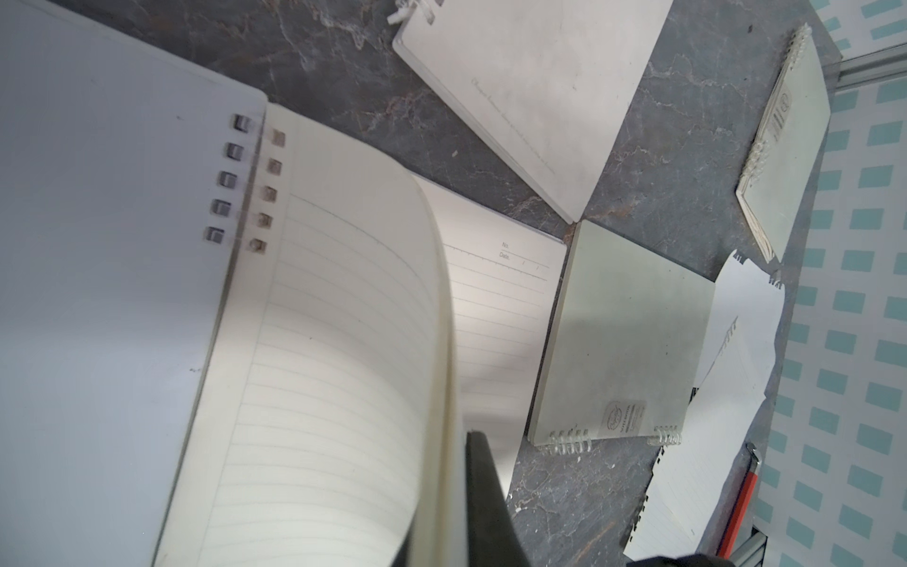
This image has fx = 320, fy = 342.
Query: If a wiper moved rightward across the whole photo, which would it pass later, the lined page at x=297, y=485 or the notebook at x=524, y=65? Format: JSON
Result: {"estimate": "the notebook"}
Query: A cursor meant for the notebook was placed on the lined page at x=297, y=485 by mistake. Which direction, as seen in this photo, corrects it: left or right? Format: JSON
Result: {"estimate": "right"}
